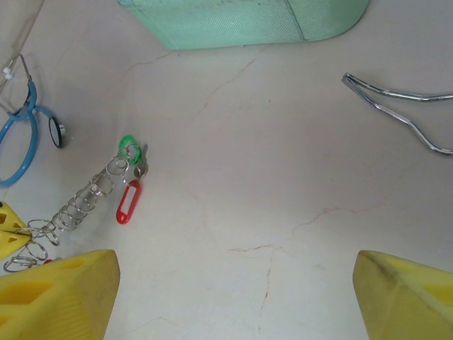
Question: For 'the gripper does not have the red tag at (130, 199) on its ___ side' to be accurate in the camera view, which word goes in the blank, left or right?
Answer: right

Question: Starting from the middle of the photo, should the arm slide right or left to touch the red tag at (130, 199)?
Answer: left

